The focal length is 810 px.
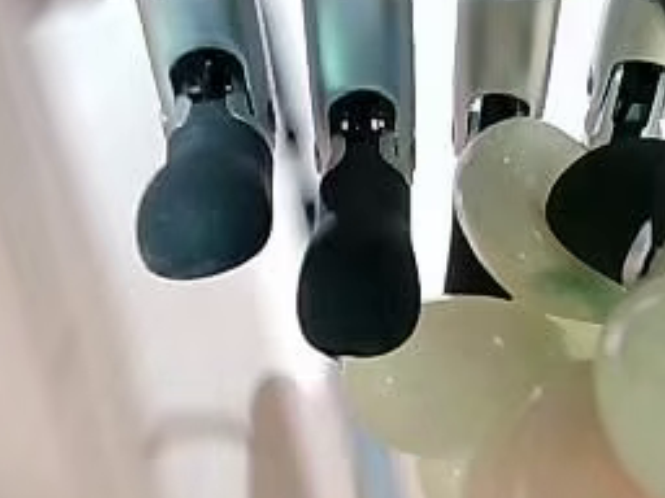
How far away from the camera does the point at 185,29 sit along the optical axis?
4.49 inches

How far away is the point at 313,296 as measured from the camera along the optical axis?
0.104 meters

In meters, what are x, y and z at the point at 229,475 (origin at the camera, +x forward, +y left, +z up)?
(0.243, 0.030, -0.068)

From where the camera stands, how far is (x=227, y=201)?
105 mm

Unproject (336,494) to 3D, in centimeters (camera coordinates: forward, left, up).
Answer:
(24.9, -0.2, -7.6)

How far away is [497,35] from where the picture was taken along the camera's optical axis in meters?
0.136

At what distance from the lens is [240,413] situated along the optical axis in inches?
9.64

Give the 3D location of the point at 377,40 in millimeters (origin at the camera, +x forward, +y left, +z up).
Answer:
(120, -7, 30)

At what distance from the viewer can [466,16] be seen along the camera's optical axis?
0.452ft

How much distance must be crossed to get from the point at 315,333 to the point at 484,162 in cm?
3.7

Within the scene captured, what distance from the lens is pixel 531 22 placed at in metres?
0.134

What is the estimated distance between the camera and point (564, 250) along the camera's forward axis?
0.353ft

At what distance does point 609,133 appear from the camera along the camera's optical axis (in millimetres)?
136
